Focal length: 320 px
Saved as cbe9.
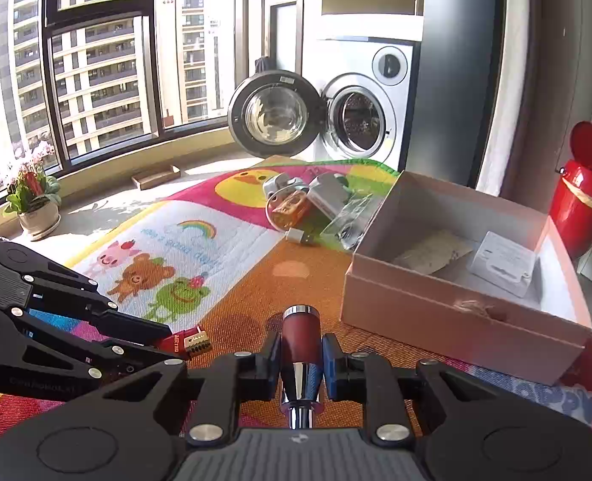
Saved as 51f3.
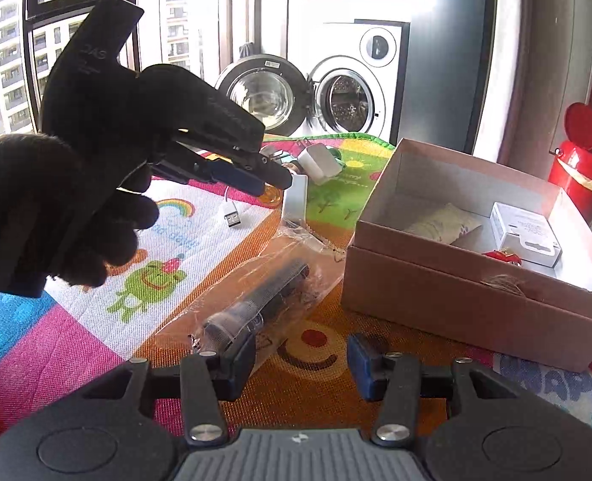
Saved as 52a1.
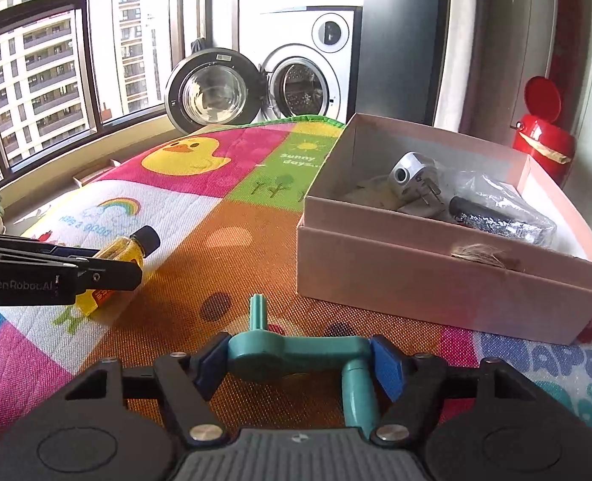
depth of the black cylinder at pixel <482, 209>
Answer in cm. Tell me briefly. Looks like 22.0 centimeters.
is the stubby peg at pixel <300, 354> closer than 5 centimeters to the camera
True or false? false
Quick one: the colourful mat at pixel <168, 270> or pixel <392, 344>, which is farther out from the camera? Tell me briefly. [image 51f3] Looks like the colourful mat at pixel <168, 270>.
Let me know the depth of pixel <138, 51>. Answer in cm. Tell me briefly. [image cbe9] It's 166.8 centimeters away.
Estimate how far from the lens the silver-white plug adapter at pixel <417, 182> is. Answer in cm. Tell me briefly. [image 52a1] I'd say 24.1 centimeters.
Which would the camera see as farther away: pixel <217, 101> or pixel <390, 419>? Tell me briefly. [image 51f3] Looks like pixel <217, 101>.
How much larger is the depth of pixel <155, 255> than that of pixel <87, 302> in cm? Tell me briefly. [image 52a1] Approximately 5.7 centimeters.
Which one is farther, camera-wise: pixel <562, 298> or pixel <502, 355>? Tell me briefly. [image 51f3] Pixel <502, 355> is further away.
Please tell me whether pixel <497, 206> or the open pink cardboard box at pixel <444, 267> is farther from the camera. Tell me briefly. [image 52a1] That would be pixel <497, 206>.
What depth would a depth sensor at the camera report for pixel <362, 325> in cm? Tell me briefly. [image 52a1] I'd say 17.6 centimeters.
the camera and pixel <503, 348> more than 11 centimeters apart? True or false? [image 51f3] true
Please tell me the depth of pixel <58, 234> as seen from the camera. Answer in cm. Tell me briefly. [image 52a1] Approximately 24.4 centimeters.
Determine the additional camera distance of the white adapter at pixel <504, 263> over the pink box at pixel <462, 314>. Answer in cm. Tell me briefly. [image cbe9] Around 8.6 centimeters deeper.
